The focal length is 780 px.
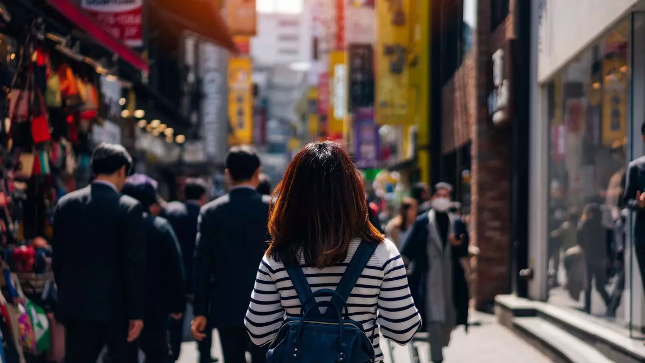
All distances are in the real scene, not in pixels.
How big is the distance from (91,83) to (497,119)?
19.7 ft

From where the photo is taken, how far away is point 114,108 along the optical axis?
1134 centimetres

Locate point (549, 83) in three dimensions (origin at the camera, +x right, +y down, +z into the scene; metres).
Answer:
(3.03, -1.31, 10.44)

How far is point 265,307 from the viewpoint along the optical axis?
3131 millimetres

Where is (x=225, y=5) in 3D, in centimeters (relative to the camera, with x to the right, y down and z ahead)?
(-420, -763, 3381)

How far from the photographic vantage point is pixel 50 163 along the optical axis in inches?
322

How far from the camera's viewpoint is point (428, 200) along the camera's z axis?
37.1 feet

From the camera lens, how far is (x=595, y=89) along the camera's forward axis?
8703 millimetres

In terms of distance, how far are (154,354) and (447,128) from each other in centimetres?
1452

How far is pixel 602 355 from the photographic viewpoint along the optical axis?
24.5 ft

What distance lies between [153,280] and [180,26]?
16226mm

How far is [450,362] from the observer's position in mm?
8414

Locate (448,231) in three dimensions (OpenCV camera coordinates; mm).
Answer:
(1316, 517, 8141)

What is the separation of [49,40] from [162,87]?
13.0 m

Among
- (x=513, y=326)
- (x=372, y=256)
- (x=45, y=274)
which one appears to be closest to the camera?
(x=372, y=256)

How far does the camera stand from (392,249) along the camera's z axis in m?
3.10

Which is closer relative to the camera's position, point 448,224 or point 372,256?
point 372,256

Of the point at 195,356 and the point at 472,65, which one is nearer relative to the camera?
the point at 195,356

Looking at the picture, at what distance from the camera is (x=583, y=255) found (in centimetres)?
943

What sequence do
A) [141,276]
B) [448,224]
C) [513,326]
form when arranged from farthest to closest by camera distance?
[513,326] → [448,224] → [141,276]

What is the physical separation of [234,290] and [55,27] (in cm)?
478

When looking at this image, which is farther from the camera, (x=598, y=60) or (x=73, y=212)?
(x=598, y=60)

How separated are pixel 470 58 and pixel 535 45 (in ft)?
14.5
